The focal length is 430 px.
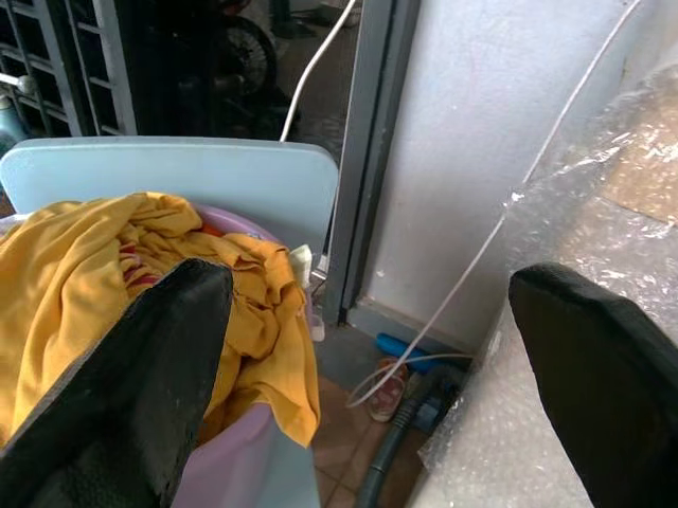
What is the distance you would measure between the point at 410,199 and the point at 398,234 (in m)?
0.089

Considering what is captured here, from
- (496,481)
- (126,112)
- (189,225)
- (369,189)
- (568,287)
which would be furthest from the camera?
(126,112)

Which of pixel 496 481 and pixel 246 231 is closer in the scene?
pixel 496 481

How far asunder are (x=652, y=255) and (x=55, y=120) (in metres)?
1.424

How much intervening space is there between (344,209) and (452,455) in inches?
24.74

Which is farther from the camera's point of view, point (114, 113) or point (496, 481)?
point (114, 113)

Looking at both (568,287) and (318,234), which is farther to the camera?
(318,234)

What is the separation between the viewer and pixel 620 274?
0.221 metres

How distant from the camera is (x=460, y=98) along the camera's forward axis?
2.501 ft

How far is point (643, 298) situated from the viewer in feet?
0.710

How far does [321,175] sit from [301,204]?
4.4 centimetres

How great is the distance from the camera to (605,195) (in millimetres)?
217

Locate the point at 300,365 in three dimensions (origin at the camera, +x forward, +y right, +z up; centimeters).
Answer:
(30.3, -2.9, -8.3)

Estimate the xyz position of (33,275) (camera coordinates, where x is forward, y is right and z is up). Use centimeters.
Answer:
(29.5, -21.3, -1.9)

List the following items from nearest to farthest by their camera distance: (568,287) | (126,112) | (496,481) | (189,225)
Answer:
(568,287)
(496,481)
(189,225)
(126,112)

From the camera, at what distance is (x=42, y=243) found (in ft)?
1.030

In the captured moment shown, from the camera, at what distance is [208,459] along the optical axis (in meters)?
0.250

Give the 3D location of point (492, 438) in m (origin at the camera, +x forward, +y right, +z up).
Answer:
(0.320, 0.112, -0.142)

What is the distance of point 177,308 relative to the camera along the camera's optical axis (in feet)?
0.239

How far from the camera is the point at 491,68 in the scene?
715 mm

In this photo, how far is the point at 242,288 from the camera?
37.8cm

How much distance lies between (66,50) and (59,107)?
172 millimetres

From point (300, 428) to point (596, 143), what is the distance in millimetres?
246
